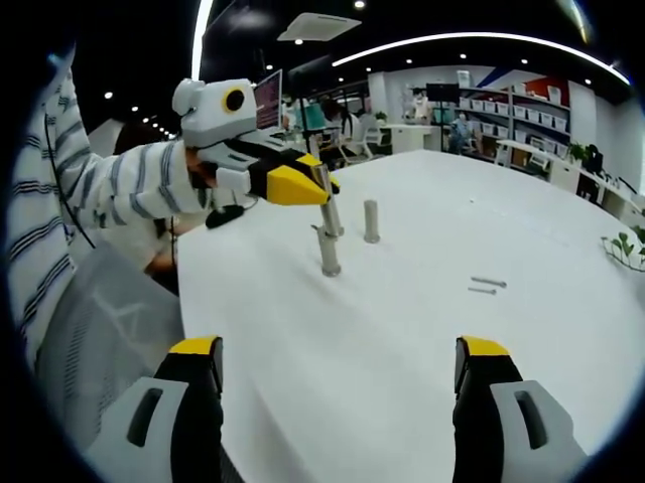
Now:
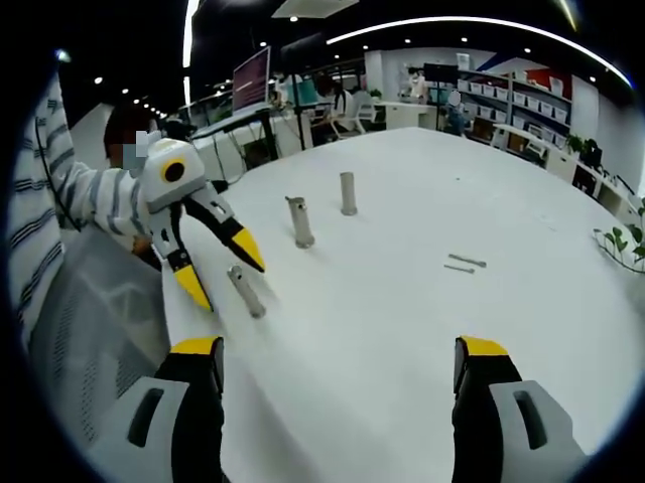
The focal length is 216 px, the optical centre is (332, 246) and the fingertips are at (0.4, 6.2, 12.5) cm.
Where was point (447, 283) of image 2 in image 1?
[470, 305]
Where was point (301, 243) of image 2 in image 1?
[328, 271]
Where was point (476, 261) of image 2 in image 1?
[496, 281]
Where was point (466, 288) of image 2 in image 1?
[488, 309]
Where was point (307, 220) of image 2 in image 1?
[334, 249]
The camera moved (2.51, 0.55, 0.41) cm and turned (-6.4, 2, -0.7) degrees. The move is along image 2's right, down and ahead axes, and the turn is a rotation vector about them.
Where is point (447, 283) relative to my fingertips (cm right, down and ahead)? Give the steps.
In image 1: (470, 305)
Lens distortion: too large to triangulate
Depth ≈ 20.9 cm
Right of the camera ≈ 12.6 cm
Down from the camera ≈ 4.0 cm
From the fingertips = (right, down, depth) - fingertips = (12.6, 4.0, 20.9) - (0.4, 6.2, 12.5) = (12.2, -2.2, 8.4) cm
Is that point where the fingertips would close? no
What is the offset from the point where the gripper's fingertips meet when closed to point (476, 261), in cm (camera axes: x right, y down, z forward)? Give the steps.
In image 1: (496, 281)
Lens distortion: too large to triangulate
Depth ≈ 22.7 cm
Right of the camera ≈ 18.1 cm
Down from the camera ≈ 1.8 cm
From the fingertips = (right, down, depth) - fingertips = (18.1, 1.8, 22.7) - (0.4, 6.2, 12.5) = (17.7, -4.4, 10.2) cm
Is that point where the fingertips would close? no
